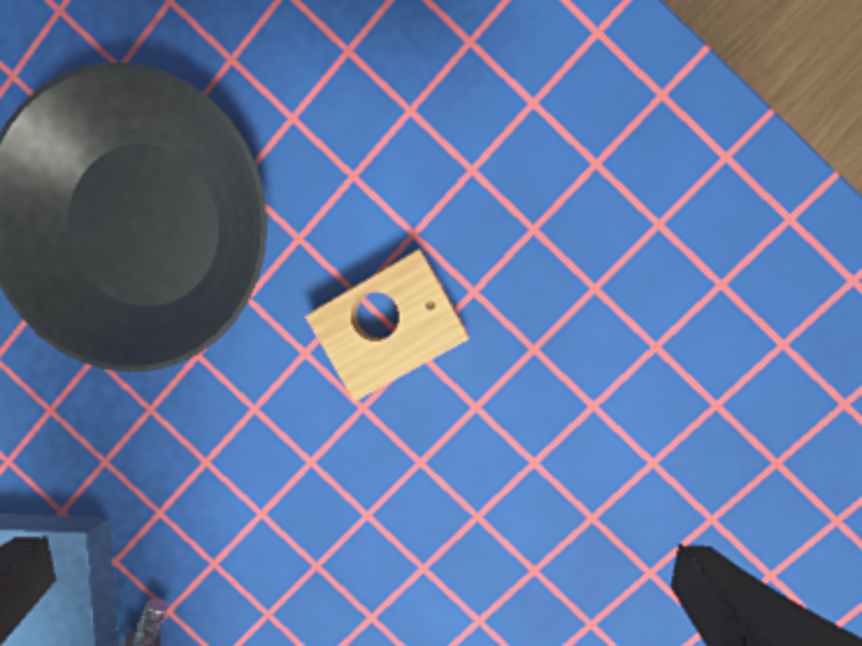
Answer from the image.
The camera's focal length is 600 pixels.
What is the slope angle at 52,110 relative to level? Approx. 36 deg
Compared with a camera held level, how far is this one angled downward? Approx. 85 deg
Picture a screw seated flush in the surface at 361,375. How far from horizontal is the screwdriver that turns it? Approx. 90 deg
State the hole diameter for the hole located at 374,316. Approx. 24 mm
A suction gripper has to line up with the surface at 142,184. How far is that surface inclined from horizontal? Approx. 0 deg
